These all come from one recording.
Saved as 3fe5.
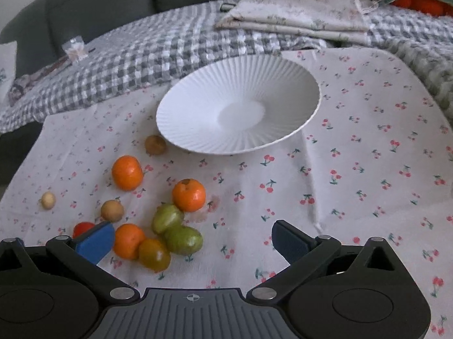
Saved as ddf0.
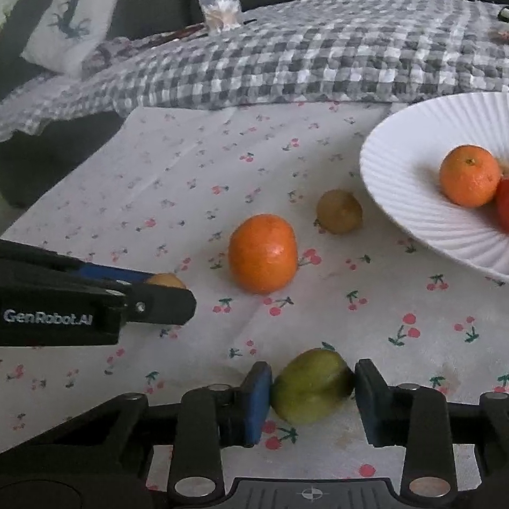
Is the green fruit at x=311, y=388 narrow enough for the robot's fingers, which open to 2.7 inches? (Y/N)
Y
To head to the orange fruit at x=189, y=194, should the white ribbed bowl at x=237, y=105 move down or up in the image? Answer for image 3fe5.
down
